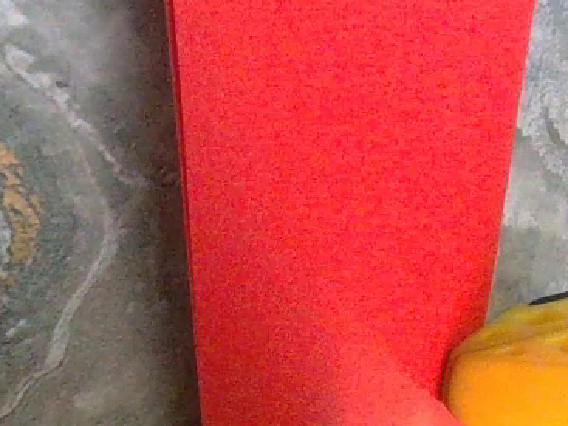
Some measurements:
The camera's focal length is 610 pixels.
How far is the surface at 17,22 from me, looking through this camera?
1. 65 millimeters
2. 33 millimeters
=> 1. 65 millimeters
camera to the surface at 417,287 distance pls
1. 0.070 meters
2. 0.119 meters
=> 2. 0.119 meters
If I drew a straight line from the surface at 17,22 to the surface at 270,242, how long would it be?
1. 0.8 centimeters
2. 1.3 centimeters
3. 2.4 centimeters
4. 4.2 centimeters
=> 4. 4.2 centimeters
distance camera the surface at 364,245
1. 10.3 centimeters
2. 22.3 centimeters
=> 1. 10.3 centimeters
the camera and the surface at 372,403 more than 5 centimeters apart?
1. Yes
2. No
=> 1. Yes
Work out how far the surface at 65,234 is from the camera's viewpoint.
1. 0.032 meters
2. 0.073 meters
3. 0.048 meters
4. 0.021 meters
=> 2. 0.073 meters
